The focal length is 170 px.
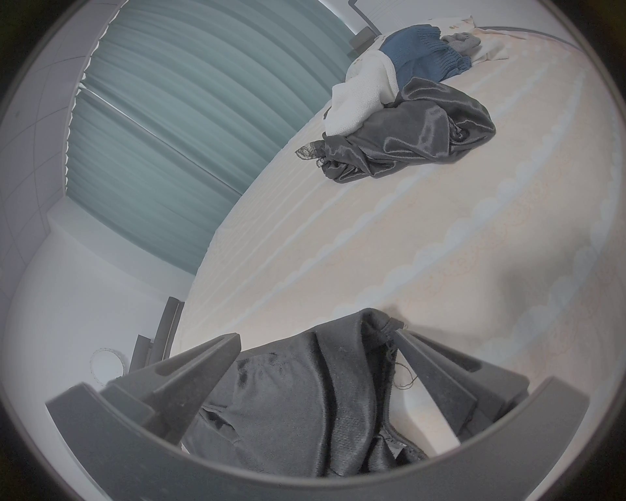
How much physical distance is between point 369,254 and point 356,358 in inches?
3.46

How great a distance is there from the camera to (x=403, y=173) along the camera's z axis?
6.38 inches

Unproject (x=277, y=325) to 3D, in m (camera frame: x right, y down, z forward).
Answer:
(-0.043, 0.091, 0.192)

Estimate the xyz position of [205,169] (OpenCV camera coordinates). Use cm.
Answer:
(-100.3, -75.3, 132.8)

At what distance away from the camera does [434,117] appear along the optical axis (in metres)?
0.116

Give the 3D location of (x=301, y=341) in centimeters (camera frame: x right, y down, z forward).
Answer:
(-1.1, 8.7, 14.9)

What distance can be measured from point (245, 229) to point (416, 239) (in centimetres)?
54.9

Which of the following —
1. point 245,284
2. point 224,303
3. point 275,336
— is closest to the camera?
point 275,336

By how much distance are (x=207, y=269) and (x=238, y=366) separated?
75.7 centimetres

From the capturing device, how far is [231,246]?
24.47 inches

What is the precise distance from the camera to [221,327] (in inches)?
12.79

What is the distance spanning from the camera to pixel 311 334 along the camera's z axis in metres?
0.142

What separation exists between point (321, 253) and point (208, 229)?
2041mm

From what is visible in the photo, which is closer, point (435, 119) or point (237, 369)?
point (435, 119)

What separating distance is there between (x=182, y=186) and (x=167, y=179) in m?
0.195

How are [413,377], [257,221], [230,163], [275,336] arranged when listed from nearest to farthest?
[413,377]
[275,336]
[257,221]
[230,163]

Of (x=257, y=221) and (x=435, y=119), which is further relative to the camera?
(x=257, y=221)

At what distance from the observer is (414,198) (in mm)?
139

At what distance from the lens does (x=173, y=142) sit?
3.562ft

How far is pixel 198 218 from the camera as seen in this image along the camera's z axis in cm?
166.7

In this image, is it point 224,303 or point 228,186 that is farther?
point 228,186

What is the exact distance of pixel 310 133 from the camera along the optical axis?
60.3 cm

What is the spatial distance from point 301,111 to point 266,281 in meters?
1.443
